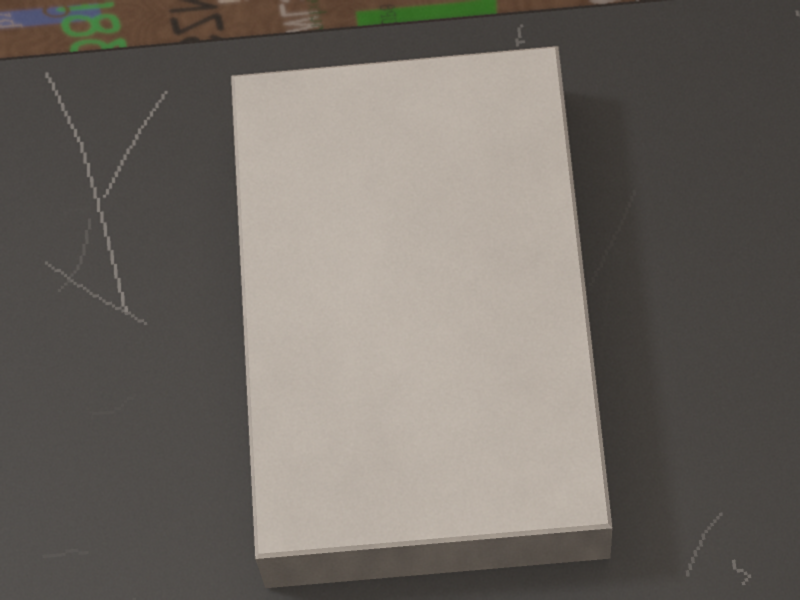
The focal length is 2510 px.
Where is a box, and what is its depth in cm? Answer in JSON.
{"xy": [415, 320], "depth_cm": 53.4}
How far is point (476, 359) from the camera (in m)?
0.53
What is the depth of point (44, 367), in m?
0.56
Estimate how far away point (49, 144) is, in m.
0.58
